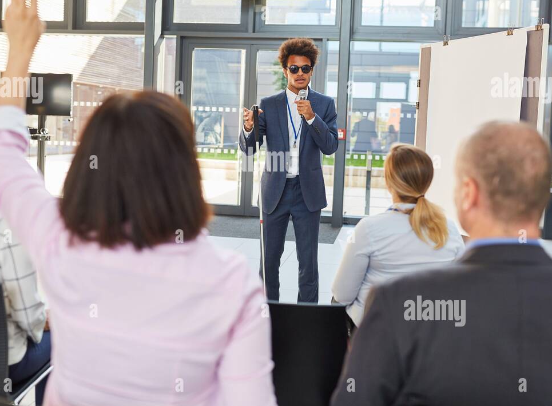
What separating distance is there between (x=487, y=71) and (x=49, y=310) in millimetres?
3959

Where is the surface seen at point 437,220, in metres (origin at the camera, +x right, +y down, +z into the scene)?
(0.56, 0.06, 2.12)

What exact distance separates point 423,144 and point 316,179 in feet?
6.91

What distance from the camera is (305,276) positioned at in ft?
11.6

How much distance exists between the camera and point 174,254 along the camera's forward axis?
102 cm

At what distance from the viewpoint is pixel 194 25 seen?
757cm

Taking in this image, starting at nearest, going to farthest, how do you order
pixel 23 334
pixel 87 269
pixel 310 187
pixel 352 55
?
1. pixel 87 269
2. pixel 23 334
3. pixel 310 187
4. pixel 352 55

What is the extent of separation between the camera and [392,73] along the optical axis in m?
7.42

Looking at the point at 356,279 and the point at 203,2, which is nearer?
the point at 356,279

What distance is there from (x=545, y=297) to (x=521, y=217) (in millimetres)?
142

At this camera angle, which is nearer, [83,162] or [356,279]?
[83,162]

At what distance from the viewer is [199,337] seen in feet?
3.32

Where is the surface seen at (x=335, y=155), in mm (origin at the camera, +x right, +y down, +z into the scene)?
(728, -579, 7459)

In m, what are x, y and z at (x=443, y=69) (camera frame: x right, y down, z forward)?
(1.37, -1.10, 5.01)

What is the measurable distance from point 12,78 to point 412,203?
1.46m

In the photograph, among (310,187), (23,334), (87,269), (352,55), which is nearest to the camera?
(87,269)

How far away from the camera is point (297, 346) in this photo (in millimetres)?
1741

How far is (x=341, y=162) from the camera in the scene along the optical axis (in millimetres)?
7419

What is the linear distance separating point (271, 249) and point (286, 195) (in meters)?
0.32

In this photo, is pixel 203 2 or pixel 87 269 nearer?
pixel 87 269

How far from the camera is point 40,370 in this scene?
2127 mm

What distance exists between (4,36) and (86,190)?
8224 mm

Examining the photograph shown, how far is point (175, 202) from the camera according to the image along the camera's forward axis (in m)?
1.02
